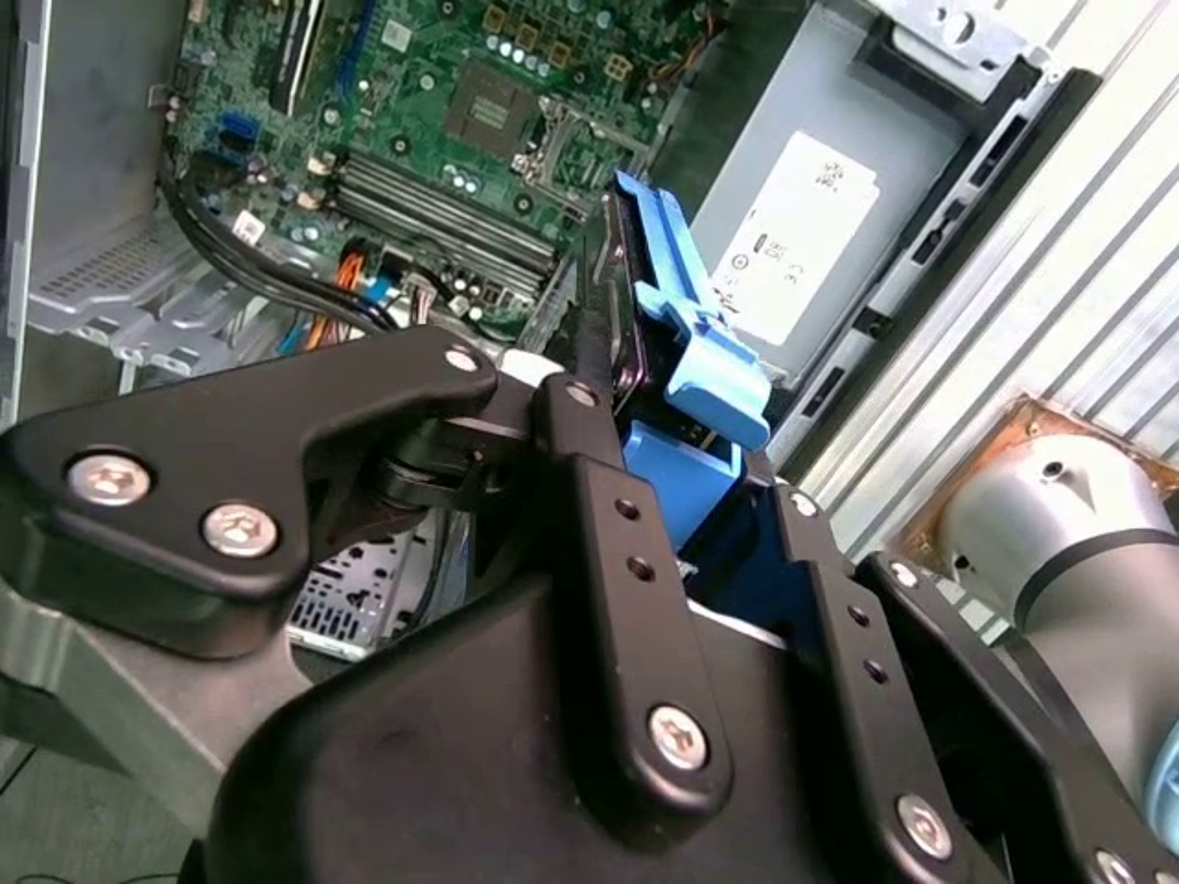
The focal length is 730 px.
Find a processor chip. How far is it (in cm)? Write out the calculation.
Pixel: (492, 109)
Edge pixels: (454, 94), (530, 127)
Span in the image = √((530 − 454)² + (127 − 94)²) = 83 px
Physical span ≈ 4.4 cm
Depth = focal length × physical span / span in the image = 730 × 4.4 / 83 = 38.7 cm
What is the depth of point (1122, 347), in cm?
49.3
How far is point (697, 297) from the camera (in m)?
0.165
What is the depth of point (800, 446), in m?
0.330
